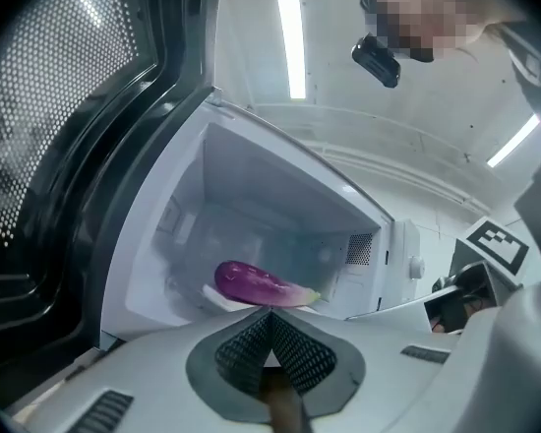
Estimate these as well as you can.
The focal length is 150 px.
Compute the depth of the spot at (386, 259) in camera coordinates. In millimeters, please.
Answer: 199 millimeters.
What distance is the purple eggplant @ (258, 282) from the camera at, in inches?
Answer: 6.0 inches.
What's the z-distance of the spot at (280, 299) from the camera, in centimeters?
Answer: 15.5 centimeters.
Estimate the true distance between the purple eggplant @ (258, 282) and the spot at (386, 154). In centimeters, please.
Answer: 299.7 centimeters.
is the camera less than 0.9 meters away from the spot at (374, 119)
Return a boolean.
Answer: False
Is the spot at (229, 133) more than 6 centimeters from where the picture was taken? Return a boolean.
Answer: True
